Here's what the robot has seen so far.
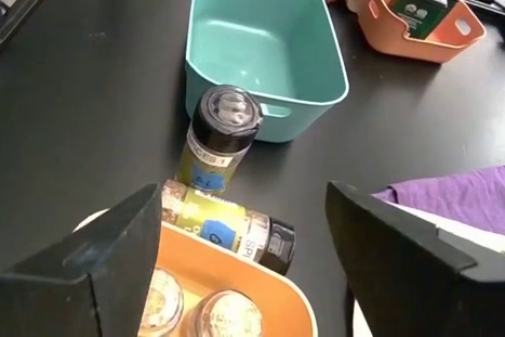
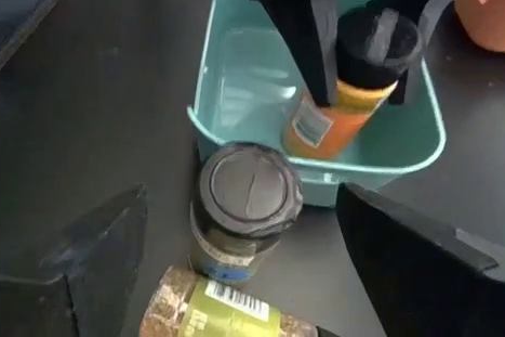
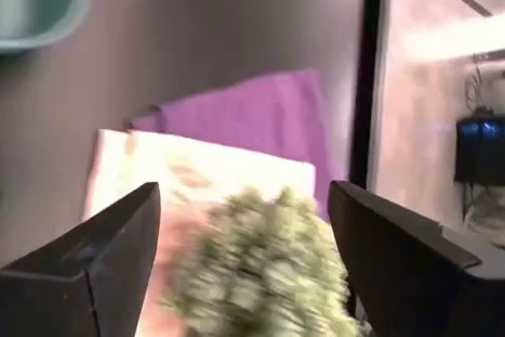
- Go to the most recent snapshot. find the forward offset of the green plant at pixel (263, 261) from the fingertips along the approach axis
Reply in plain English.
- Only counting the approach direction, the green plant at pixel (263, 261) is forward of the fingertip plane by 3.7 inches.
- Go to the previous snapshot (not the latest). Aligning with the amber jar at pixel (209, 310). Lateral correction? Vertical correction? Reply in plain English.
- For a straight-on approach to the amber jar at pixel (209, 310), shift the end effector 0.4 inches left and 3.2 inches down.
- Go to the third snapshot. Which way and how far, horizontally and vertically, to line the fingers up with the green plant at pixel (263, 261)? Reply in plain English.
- Getting the TCP in line with the green plant at pixel (263, 261) takes 1.0 inches right and 4.0 inches down.
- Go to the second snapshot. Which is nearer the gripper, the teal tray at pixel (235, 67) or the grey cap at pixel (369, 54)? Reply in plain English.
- Checking the grey cap at pixel (369, 54) against the teal tray at pixel (235, 67), the one nearer my gripper is the grey cap.
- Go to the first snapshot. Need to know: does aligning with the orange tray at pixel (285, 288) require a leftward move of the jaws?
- Nope
